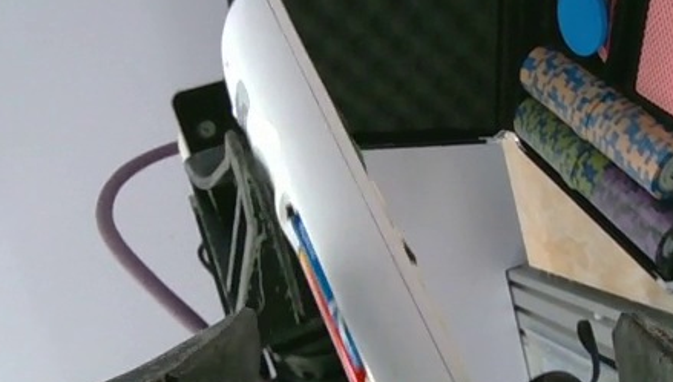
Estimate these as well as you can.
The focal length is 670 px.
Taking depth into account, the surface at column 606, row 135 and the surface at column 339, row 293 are 30.4 cm apart.
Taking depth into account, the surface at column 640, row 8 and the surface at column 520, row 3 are 11.4 cm apart.
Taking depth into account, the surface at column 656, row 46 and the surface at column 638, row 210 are 9.9 cm apart.
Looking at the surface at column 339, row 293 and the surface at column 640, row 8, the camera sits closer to the surface at column 339, row 293.
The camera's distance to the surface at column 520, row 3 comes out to 47.9 cm.
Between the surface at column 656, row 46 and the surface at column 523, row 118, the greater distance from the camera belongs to the surface at column 523, row 118.
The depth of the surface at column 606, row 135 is 39.5 cm.
